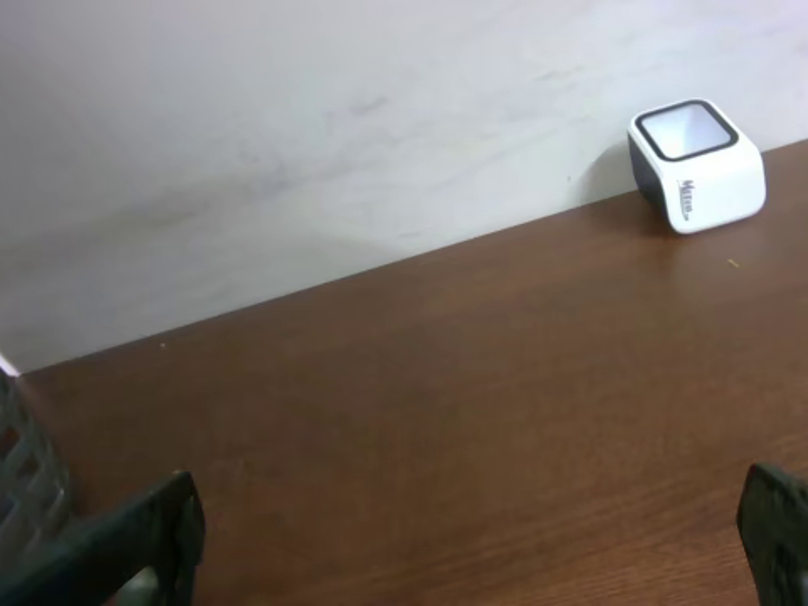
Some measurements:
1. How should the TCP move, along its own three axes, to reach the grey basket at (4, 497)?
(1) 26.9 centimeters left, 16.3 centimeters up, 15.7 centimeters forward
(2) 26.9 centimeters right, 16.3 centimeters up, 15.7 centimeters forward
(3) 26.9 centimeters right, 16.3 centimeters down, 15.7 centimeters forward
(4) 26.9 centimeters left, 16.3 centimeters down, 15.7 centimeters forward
4
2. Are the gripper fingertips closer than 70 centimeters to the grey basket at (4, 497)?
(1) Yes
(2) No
1
